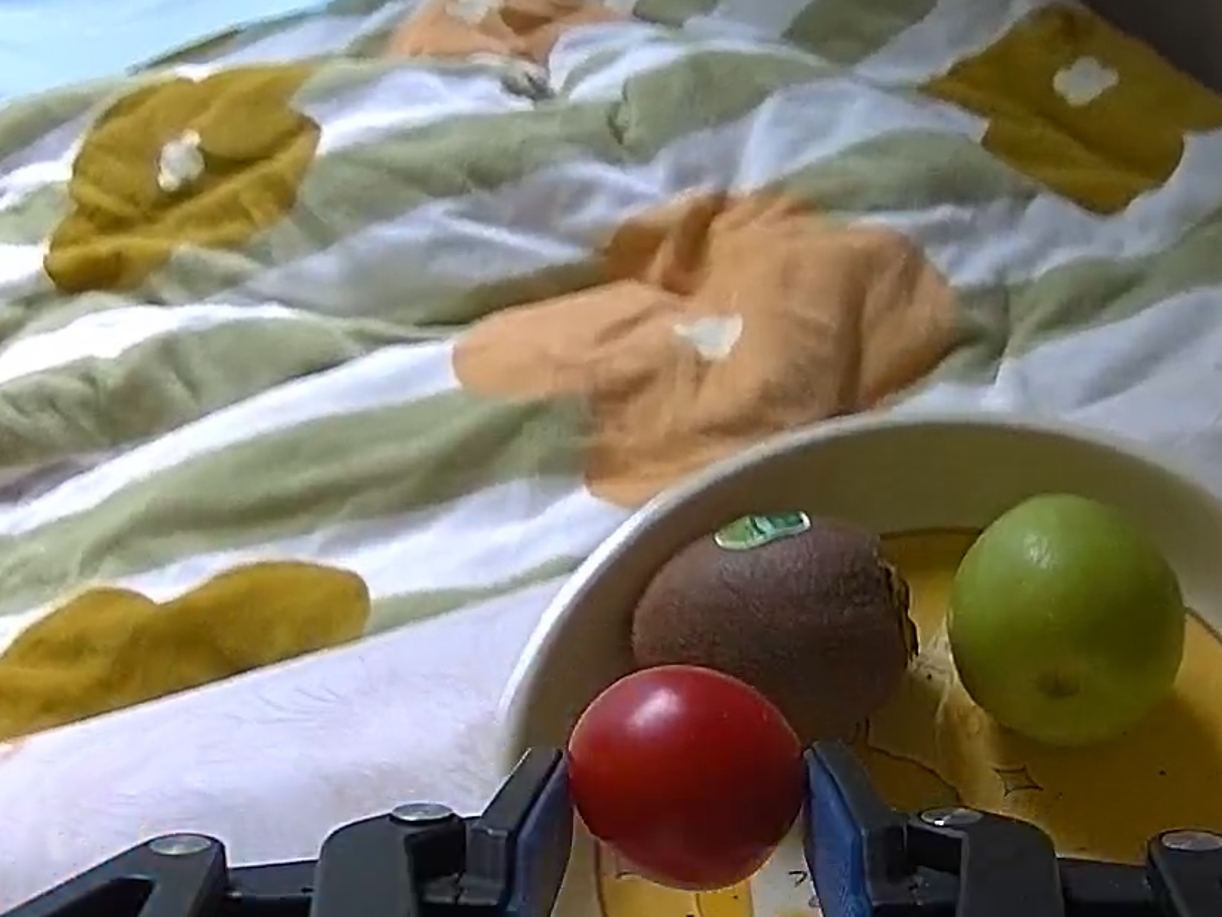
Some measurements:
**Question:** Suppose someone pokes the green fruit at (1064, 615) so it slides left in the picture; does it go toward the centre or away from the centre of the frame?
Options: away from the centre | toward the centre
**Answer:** toward the centre

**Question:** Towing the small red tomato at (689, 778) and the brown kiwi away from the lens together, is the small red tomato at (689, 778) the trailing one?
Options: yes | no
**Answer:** yes

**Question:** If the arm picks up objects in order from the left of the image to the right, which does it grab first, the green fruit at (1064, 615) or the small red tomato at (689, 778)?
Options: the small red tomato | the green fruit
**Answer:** the small red tomato

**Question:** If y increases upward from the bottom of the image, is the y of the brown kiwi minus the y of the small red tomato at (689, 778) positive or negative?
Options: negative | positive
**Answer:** positive

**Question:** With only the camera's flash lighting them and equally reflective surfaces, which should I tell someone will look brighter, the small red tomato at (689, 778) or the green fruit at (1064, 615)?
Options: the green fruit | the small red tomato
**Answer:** the small red tomato

